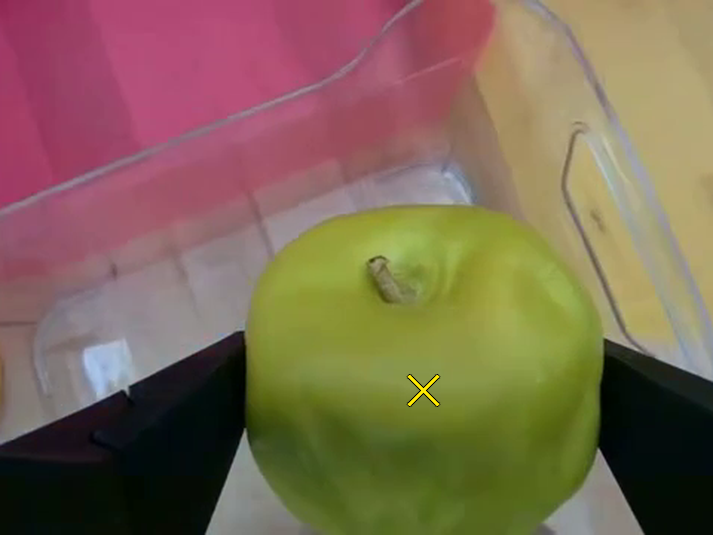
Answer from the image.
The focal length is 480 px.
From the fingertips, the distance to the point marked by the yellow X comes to 0.037 meters.
